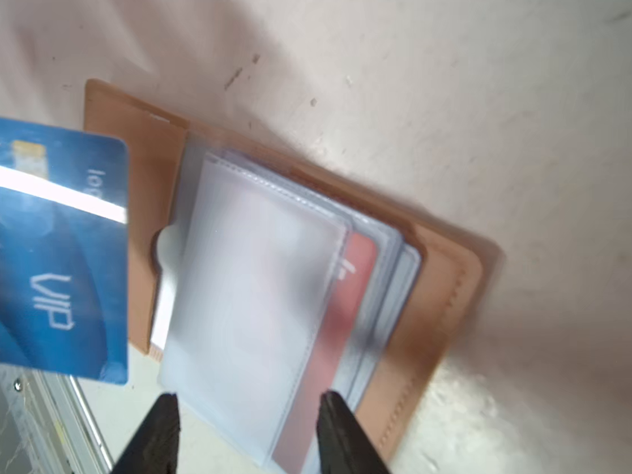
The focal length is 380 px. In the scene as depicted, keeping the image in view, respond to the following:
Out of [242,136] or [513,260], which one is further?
[242,136]

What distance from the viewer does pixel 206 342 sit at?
0.140 metres

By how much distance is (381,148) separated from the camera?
0.108 m

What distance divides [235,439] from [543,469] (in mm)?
92

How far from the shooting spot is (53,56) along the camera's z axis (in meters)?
0.172

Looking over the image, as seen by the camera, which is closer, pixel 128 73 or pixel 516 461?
pixel 516 461

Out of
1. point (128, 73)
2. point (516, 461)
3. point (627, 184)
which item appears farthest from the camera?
point (128, 73)

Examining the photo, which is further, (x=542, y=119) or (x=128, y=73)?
(x=128, y=73)

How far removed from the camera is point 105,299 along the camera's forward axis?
0.359 feet

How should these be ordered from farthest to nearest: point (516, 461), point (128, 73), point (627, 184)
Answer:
point (128, 73), point (516, 461), point (627, 184)

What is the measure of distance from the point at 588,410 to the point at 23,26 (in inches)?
11.09

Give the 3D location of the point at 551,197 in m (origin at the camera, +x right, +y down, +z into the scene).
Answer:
(0.050, -0.009, 0.094)

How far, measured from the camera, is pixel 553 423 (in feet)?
0.348

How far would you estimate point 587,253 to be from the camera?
94 mm

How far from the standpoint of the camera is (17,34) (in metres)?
0.186

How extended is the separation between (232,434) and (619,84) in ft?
0.473

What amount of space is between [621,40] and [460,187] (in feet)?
0.127

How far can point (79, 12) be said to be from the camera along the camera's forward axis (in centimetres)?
15.5

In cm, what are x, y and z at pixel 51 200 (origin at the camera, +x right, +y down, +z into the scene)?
(-7.2, -0.9, 9.2)

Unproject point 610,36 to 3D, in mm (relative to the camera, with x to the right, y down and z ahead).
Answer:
(56, -37, 82)

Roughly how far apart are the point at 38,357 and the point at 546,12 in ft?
0.547

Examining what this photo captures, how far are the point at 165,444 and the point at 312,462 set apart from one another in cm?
6.3

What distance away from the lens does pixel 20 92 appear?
197mm
